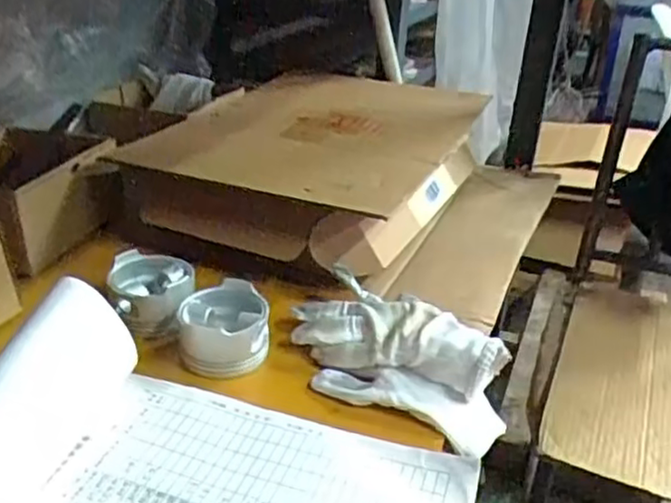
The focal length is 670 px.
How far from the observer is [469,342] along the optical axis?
55.1 centimetres

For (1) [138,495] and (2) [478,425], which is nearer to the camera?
(1) [138,495]

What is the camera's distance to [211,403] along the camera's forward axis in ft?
1.71

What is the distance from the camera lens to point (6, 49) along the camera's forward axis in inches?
29.31

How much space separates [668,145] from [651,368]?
34.5 cm

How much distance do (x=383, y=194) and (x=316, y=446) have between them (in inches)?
11.25

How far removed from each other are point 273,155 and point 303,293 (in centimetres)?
16.1

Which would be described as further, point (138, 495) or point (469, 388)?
point (469, 388)

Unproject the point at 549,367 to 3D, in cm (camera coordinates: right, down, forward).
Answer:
(32.3, 17.6, 102.0)

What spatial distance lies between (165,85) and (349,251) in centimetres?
48.6

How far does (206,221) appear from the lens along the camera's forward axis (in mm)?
704

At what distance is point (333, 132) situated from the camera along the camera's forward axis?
0.83 metres

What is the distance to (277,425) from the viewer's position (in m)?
0.51

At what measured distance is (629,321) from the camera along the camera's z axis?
1.05m

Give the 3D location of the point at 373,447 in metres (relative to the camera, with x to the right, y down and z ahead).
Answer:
(0.028, 0.143, 0.494)

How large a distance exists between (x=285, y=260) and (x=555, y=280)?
4.570 ft

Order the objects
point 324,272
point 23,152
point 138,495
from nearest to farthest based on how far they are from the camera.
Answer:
point 138,495
point 324,272
point 23,152

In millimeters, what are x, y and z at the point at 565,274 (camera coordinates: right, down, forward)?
(656, 66, 1926)

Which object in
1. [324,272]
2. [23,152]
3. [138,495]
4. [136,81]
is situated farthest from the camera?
[136,81]

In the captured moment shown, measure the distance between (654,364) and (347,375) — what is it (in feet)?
2.00

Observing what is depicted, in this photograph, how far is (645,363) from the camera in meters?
0.97

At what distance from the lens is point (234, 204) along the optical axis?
2.245 ft

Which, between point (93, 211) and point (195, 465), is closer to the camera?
point (195, 465)
